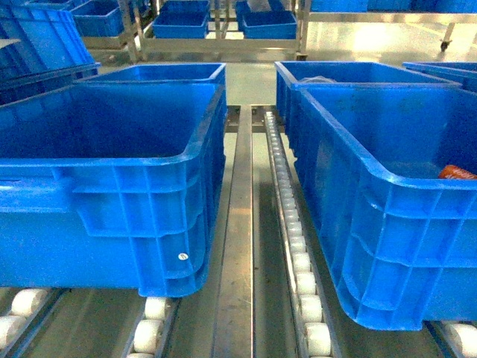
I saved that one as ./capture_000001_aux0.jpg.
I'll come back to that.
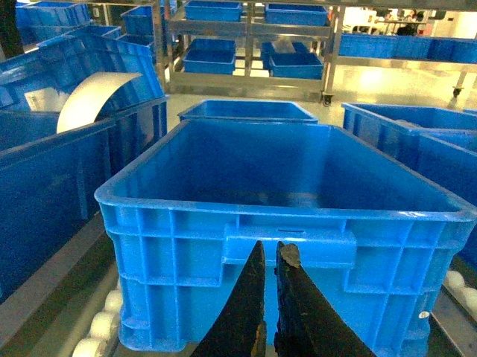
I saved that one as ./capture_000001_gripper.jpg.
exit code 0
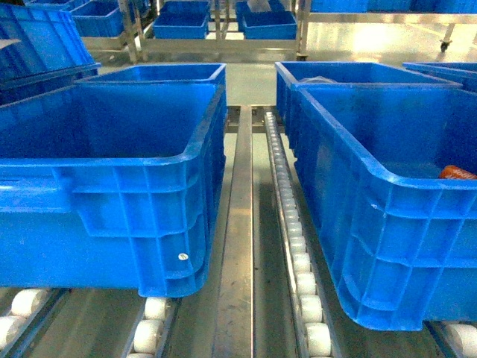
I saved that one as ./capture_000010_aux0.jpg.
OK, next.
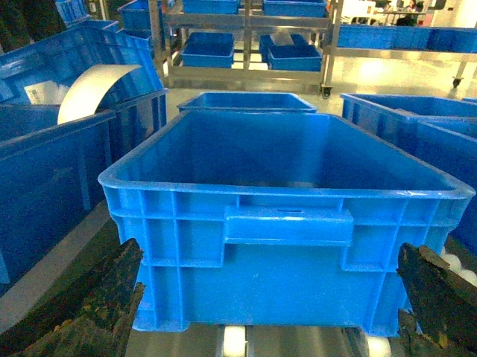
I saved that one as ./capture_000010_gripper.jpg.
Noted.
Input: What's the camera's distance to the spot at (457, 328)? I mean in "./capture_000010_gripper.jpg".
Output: 2.9 inches
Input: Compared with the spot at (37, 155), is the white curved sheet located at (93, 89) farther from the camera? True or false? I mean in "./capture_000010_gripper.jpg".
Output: True
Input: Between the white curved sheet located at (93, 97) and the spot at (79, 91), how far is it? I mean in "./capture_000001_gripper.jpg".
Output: 1.7 inches
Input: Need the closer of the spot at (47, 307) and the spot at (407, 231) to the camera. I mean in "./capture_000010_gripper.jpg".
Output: The spot at (47, 307)
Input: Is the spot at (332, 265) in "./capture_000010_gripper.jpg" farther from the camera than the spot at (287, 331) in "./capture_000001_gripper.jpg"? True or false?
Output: True
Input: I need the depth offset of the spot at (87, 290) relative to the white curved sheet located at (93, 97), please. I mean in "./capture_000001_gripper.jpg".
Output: -6.7 inches
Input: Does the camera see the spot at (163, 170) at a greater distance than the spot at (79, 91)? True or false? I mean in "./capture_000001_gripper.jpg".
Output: False
